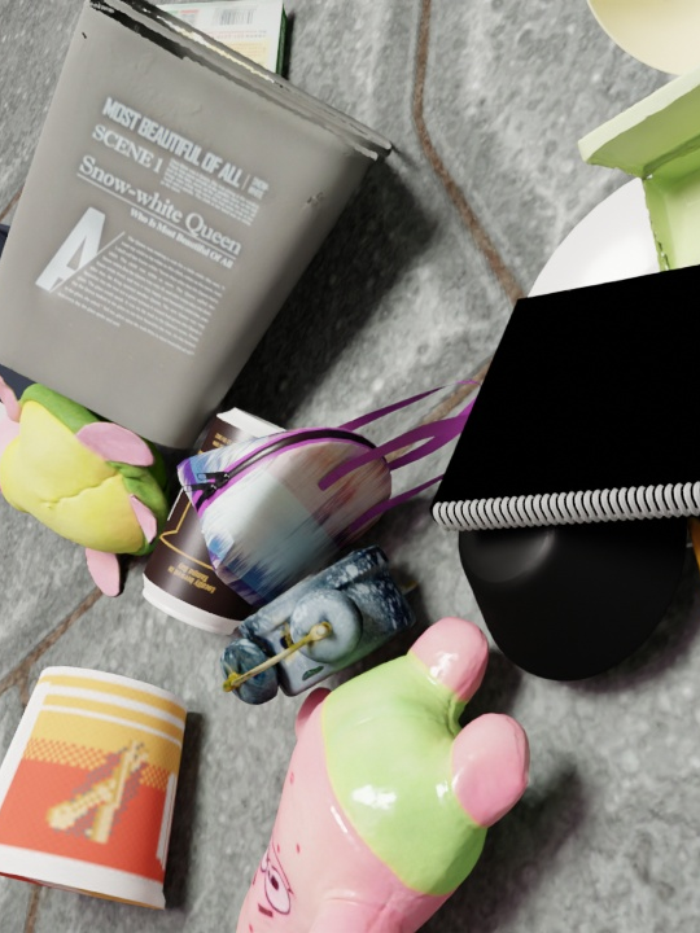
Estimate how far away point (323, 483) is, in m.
0.611
